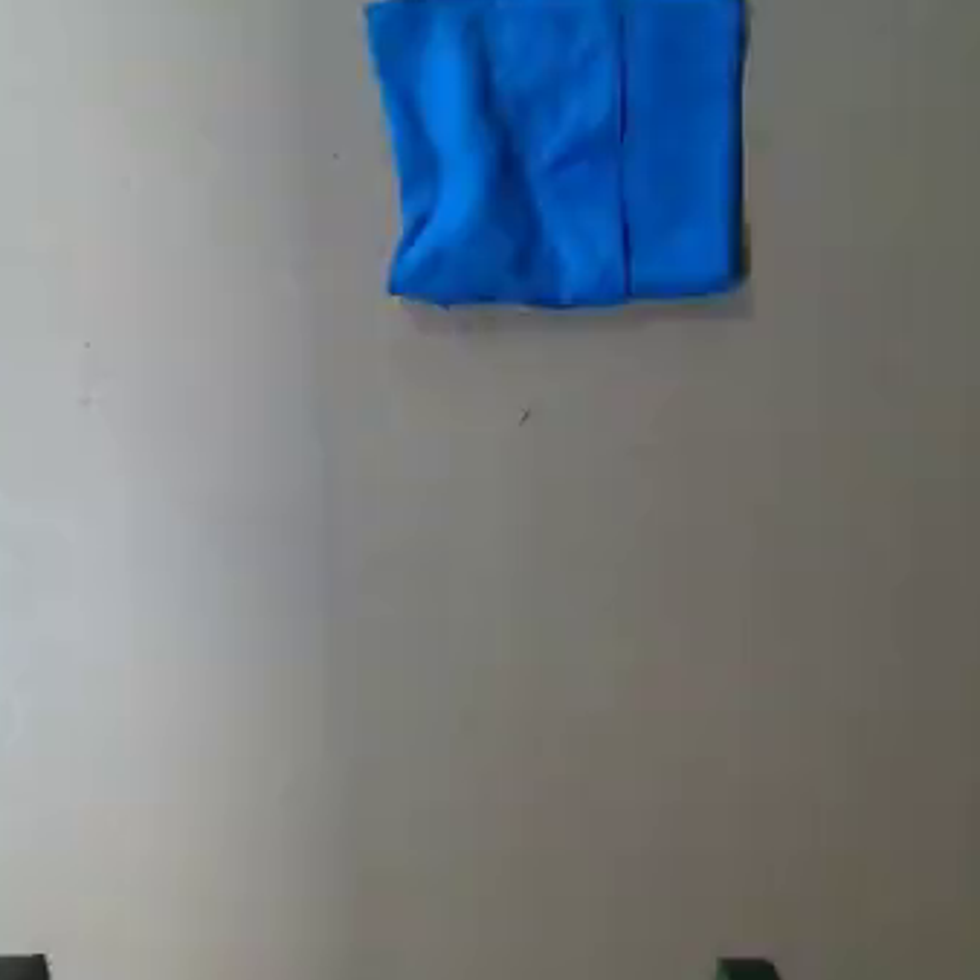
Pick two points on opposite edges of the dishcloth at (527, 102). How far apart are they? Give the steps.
Real size ≈ 17.1 cm
Edges: (384, 114), (743, 86)
Apparent size = sqrt((743 - 384)^2 + (114 - 86)^2) = 360 px
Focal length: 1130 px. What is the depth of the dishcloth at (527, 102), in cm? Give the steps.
Depth = focal length * real size / apparent size = 1130 * 17.1 / 360 = 53.7 cm
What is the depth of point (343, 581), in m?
0.596
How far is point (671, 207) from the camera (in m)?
0.541
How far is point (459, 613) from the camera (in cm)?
59.9
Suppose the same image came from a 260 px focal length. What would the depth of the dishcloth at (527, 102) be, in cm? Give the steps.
Depth = focal length * real size / apparent size = 260 * 17.1 / 360 = 12.3 cm
